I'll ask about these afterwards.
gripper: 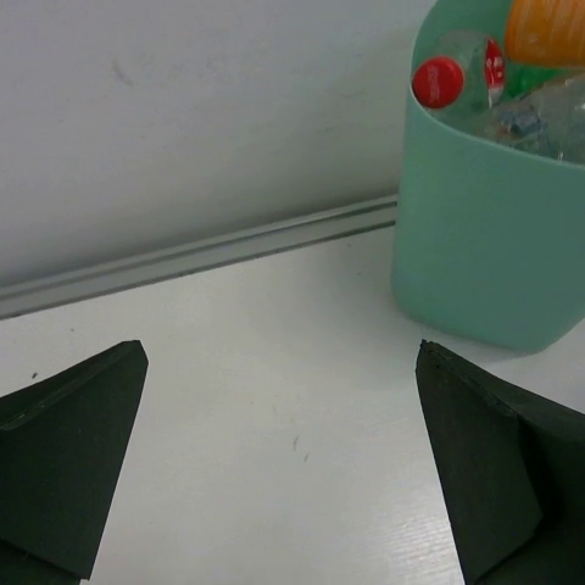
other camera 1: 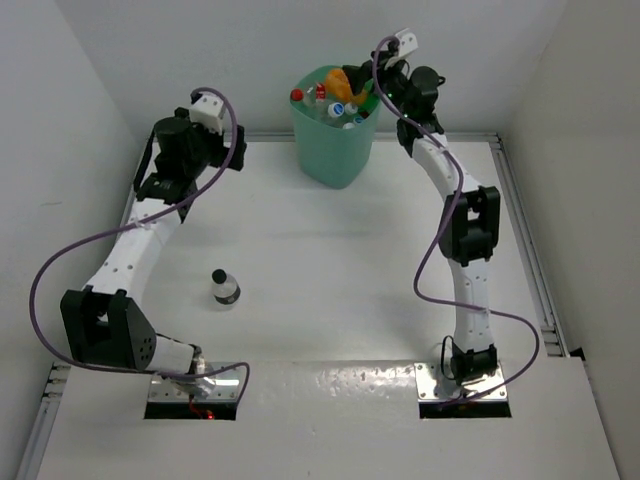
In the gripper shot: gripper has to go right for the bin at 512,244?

yes

